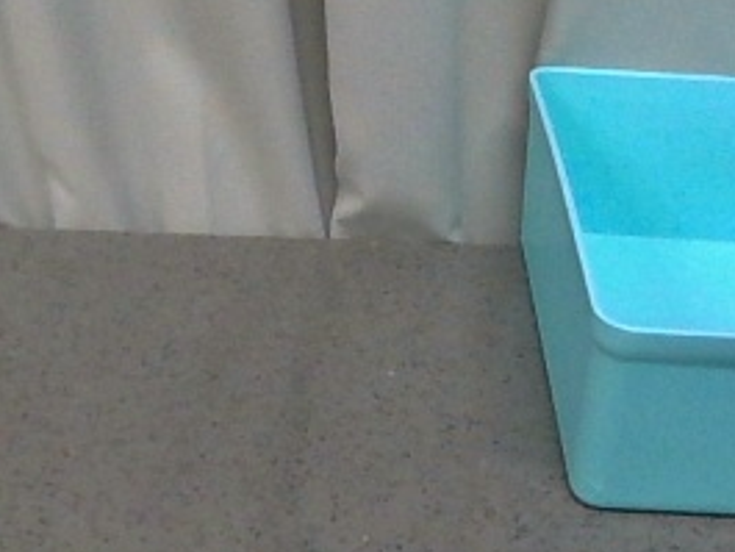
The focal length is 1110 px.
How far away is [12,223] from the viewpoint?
0.636 m

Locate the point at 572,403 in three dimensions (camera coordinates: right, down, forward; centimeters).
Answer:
(8.5, 5.3, 46.6)

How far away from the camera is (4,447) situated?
480 millimetres

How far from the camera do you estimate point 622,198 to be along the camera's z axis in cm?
64.5

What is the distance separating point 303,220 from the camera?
635 mm

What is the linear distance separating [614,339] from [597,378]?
0.023m

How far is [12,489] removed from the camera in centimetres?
45.9

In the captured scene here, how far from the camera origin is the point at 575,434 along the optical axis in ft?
1.509

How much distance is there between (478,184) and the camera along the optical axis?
2.101ft

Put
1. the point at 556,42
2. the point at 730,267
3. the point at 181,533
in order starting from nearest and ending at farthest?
the point at 181,533 → the point at 556,42 → the point at 730,267

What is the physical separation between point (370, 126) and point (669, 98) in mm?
165

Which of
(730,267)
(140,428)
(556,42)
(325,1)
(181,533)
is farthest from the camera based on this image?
(730,267)

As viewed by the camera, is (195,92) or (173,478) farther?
(195,92)

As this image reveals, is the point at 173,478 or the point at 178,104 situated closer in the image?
the point at 173,478

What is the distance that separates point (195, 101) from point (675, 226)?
286 millimetres

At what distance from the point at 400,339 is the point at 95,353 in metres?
0.154

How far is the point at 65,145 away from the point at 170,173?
0.060m

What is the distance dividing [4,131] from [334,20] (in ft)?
0.650

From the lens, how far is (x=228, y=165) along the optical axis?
2.047 feet

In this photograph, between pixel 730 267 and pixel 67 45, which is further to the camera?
pixel 730 267

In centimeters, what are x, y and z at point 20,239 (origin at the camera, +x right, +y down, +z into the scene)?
(-19.9, -2.1, 62.7)

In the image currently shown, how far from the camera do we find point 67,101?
59.8 centimetres

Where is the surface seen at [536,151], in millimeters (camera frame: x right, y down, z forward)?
(87, -64, 580)
